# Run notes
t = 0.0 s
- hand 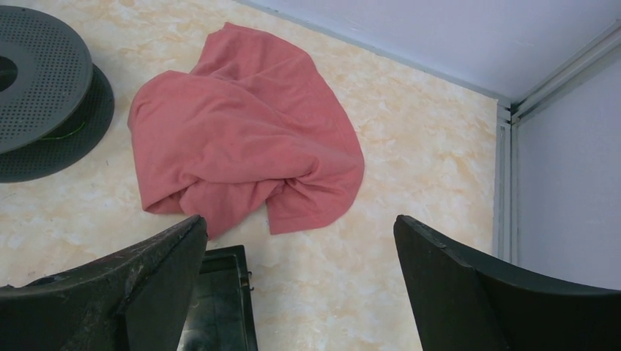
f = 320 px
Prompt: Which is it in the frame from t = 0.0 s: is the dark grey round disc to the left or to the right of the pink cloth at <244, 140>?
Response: left

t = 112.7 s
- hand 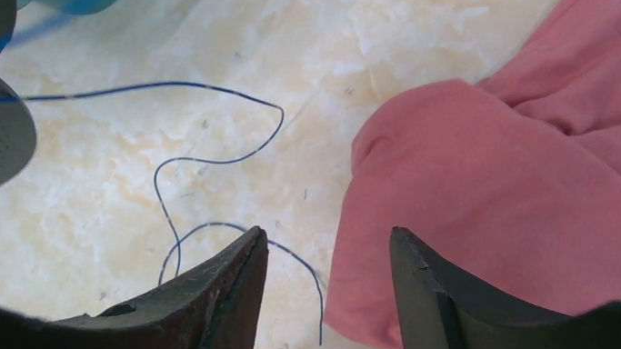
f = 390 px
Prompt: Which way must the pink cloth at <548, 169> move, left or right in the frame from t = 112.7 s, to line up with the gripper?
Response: left

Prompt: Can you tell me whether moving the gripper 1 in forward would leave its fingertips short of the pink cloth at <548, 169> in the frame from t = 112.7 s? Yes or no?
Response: yes

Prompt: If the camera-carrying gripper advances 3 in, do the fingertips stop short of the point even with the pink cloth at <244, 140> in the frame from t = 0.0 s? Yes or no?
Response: yes

